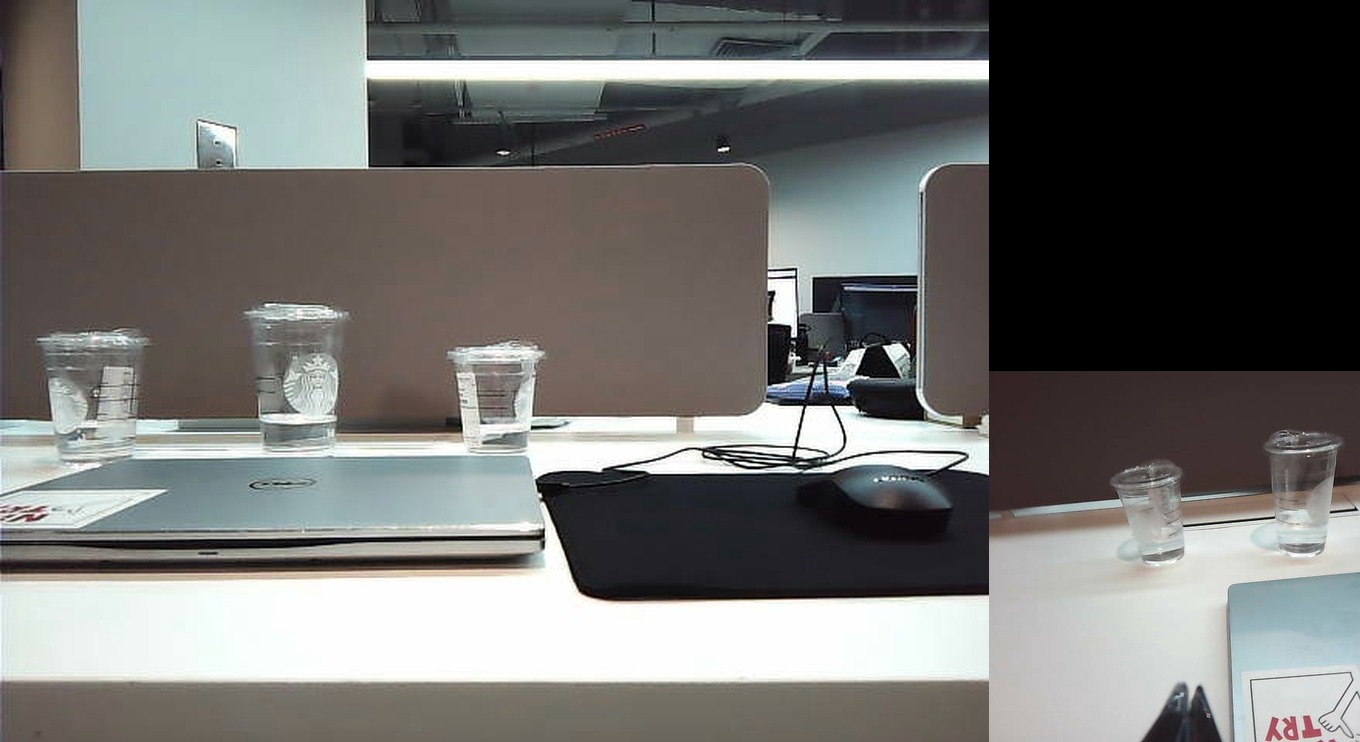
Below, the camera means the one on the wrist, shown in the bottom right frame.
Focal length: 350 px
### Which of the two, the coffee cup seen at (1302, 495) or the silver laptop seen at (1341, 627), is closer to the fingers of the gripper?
silver laptop

